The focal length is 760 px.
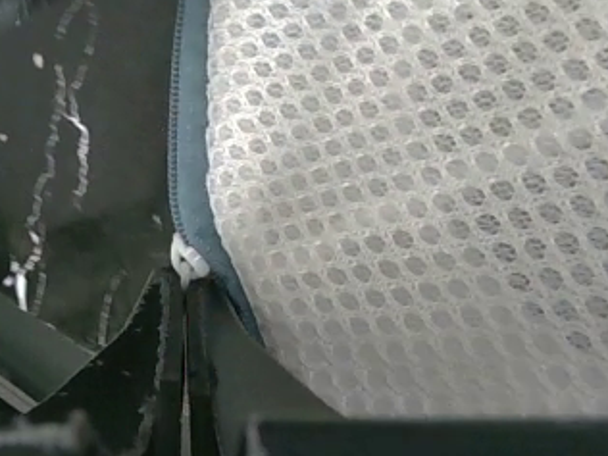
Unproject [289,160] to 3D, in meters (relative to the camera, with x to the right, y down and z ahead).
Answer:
(-0.002, -0.011, 0.119)

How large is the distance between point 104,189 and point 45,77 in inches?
1.70

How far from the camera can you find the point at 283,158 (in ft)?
0.392

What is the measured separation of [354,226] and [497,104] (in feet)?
0.089

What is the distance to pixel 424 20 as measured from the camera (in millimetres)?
112

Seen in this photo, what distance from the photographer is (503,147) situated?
0.113 meters

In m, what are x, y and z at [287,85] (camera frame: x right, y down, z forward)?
(-0.003, -0.022, 0.118)

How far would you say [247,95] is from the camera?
4.70 inches

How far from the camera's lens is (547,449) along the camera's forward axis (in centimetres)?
3.5

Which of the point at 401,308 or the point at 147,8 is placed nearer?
the point at 401,308

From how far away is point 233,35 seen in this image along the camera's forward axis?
11.8cm

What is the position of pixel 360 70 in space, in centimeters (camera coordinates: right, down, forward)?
(0.8, -2.4, 11.5)

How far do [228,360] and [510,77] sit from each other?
56 millimetres

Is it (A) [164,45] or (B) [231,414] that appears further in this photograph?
(A) [164,45]

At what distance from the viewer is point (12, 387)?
0.857 ft

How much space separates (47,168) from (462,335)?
0.536 ft

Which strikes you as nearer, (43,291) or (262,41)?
(262,41)

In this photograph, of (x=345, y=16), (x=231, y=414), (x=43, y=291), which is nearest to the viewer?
(x=231, y=414)

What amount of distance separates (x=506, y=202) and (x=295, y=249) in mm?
32

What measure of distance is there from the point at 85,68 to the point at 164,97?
3.1 cm

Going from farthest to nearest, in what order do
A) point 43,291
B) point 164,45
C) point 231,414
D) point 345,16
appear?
point 43,291, point 164,45, point 345,16, point 231,414

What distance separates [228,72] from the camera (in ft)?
0.393

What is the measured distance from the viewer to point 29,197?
242 mm
